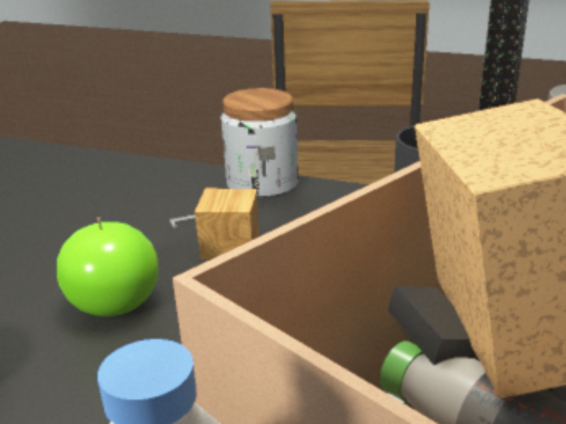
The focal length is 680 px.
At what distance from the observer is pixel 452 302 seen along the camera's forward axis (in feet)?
1.211

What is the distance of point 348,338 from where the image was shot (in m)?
0.416

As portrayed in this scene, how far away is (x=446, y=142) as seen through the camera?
33.2 cm

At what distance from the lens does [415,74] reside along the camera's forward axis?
6.103ft

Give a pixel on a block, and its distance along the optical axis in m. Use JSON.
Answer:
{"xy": [225, 220], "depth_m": 0.639}

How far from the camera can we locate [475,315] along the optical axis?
30.9cm

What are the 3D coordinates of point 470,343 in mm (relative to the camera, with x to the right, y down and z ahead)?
(96, 67, 336)

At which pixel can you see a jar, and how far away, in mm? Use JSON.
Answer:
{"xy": [260, 141], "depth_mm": 741}

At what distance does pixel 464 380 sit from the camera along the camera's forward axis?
31.8 cm

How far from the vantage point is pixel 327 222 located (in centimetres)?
36.5

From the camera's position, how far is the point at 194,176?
840 millimetres
